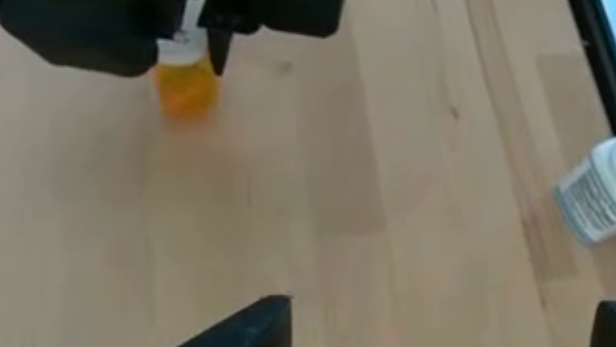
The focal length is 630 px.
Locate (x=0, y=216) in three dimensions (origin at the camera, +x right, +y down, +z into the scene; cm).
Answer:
(-17.5, 2.6, 38.2)

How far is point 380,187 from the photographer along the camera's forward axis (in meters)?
0.42

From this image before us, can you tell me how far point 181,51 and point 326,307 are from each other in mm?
167

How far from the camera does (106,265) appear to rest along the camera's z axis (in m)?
0.37

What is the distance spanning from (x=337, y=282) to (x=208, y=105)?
0.14 meters

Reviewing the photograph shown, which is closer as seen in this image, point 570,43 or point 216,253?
point 216,253

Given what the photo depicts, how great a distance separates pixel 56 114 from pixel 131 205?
7.9 centimetres

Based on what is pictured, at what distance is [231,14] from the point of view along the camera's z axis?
0.30m

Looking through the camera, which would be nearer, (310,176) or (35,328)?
(35,328)

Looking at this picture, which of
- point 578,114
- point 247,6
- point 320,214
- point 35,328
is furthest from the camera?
point 578,114

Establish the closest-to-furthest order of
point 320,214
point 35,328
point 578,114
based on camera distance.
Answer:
point 35,328 → point 320,214 → point 578,114

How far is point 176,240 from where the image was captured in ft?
1.27

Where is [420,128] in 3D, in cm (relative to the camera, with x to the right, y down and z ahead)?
(8.1, -3.2, 44.3)

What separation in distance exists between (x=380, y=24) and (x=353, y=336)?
241mm

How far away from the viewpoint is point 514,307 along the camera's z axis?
0.39 meters

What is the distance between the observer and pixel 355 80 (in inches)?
17.93

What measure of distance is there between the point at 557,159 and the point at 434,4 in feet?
0.51

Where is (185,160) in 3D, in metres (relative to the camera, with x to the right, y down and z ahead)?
(-0.076, -0.007, 0.411)

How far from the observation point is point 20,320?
1.164ft

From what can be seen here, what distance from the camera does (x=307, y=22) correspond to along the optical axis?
0.950 feet

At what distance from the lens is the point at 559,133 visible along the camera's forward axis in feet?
1.49

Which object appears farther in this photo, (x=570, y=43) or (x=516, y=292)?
(x=570, y=43)

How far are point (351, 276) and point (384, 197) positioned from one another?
6.1 centimetres
